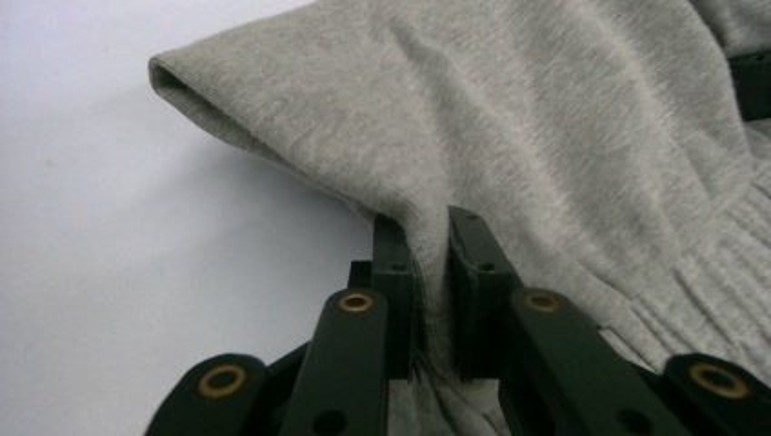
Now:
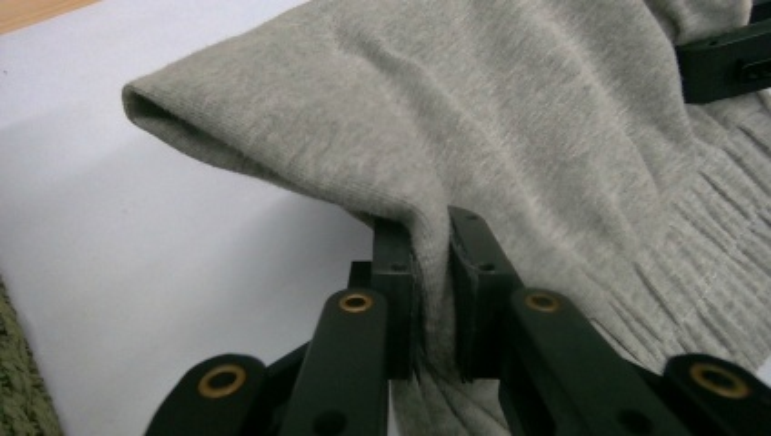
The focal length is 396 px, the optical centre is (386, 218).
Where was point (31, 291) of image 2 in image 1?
out of view
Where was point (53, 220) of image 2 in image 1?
out of view
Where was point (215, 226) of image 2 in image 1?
[192, 200]
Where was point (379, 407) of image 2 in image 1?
on the gripper
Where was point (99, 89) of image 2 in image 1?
out of view
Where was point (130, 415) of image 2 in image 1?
out of view
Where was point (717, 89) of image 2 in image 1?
moved
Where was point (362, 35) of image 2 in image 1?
moved
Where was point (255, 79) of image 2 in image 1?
moved
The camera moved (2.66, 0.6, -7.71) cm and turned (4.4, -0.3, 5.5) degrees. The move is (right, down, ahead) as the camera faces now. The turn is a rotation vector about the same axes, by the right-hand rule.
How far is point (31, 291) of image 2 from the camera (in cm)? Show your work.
In image 1: out of view, so can't triangulate
Depth ~ 18.5 cm
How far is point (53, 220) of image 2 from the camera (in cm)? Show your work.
In image 1: out of view, so can't triangulate
Depth ~ 20.1 cm
